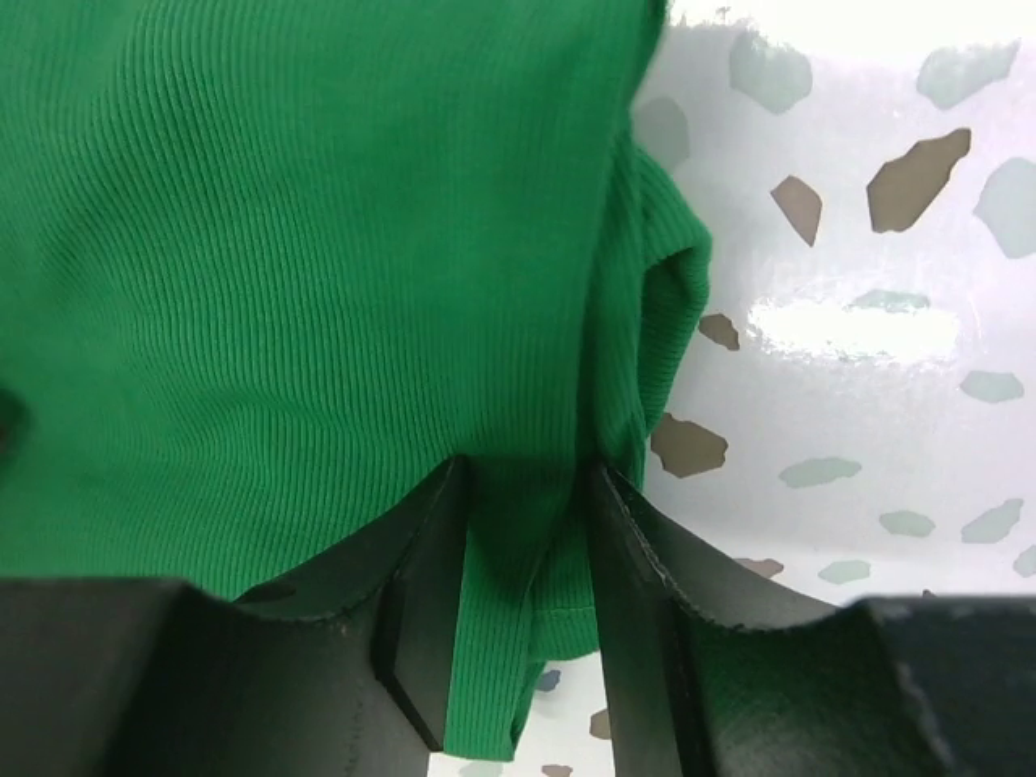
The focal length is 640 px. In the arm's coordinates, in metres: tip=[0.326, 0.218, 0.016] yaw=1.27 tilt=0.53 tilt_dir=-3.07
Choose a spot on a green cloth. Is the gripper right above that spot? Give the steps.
Green cloth: at (329, 246)
Spot straight below the gripper: (525, 475)
Gap right in the image ≈ -0.031 m
Gap up in the image ≈ 0.054 m
Image right, in the arm's axes = (cos(yaw), sin(yaw)) = (cos(1.27), sin(1.27)) = (0.296, 0.955)
Image up, in the arm's axes = (-sin(yaw), cos(yaw)) = (-0.955, 0.296)
Move = gap right × image right + gap up × image up = -0.031 × (0.296, 0.955) + 0.054 × (-0.955, 0.296) = (-0.061, -0.014) m
Target = tip + move = (0.326, 0.218) + (-0.061, -0.014) = (0.265, 0.204) m
Distance to move = √((-0.061)² + (-0.014)²) = 0.063 m
Lined up (within 0.02 m)? 0.063 ≥ 0.02, so no
